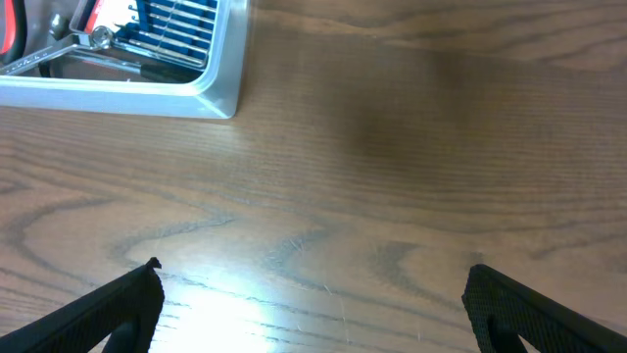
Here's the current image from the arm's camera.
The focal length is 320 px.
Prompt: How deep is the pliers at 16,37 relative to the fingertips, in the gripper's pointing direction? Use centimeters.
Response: 24.7

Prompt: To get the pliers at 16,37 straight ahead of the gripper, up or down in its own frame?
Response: up

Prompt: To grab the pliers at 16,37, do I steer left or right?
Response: left

